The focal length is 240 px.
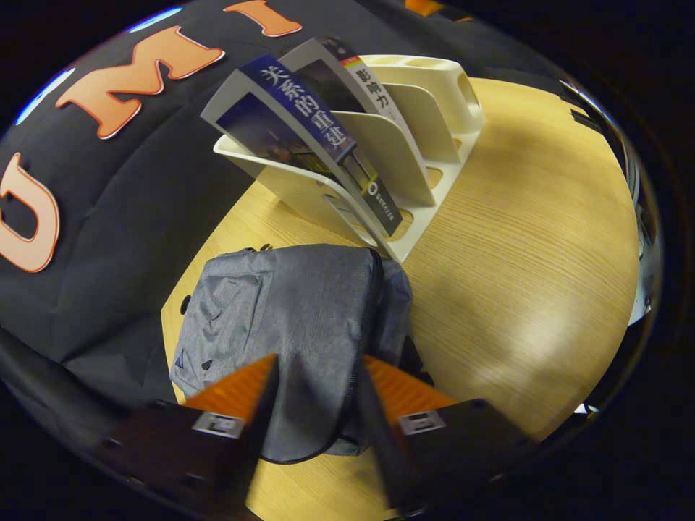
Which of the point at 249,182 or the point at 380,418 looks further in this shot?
the point at 249,182

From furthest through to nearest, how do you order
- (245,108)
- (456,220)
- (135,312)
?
(135,312) > (456,220) > (245,108)

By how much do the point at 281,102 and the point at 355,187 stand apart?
0.105 m

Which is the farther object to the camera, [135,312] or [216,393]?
[135,312]

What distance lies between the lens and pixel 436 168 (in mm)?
282

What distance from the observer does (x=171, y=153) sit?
0.355 m

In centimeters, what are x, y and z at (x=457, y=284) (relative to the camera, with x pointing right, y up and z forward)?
(10.8, -2.6, 20.7)

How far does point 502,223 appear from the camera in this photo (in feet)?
0.690

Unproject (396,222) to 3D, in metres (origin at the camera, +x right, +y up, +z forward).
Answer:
(0.057, 0.050, 0.261)

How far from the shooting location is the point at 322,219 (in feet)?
0.915

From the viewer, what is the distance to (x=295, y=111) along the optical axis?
0.129m

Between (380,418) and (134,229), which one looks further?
(134,229)

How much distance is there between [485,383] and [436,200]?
0.228 m

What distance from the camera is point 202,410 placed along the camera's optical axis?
5.6 cm

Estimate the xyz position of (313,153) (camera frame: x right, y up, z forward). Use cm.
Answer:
(-2.5, 10.2, 17.3)

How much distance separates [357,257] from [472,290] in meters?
0.118

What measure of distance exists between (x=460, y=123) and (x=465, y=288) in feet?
0.885

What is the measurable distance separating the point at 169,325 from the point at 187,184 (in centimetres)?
42.7

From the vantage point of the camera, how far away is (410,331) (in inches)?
7.96

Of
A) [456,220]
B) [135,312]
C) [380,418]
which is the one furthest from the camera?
[135,312]

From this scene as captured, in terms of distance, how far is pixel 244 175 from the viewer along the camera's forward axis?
541 mm

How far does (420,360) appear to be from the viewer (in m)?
0.176

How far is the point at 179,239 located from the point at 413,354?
1.979 ft
